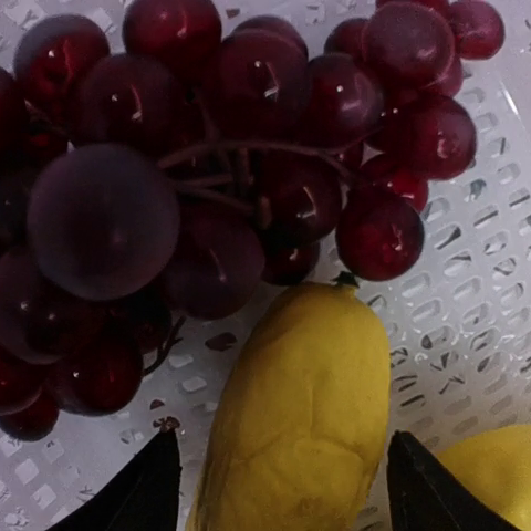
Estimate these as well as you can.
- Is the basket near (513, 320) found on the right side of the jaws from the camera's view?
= yes
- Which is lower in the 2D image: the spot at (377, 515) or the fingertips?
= the spot at (377, 515)
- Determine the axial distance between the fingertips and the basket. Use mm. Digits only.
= 35
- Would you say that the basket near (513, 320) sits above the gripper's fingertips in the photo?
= yes
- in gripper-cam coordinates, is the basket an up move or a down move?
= up
